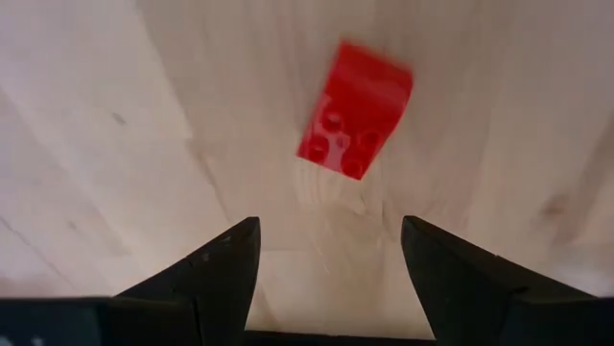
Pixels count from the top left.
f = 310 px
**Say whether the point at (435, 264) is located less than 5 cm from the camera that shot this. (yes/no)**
no

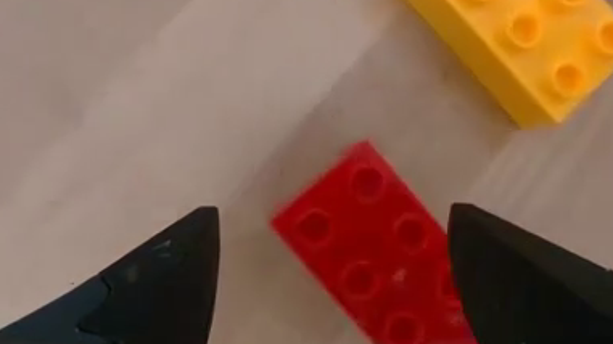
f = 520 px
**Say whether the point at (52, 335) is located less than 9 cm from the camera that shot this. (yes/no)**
yes

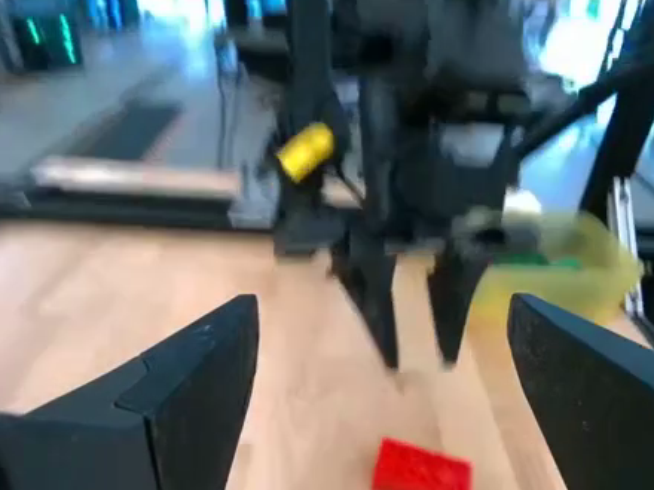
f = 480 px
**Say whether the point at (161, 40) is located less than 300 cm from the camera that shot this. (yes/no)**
no

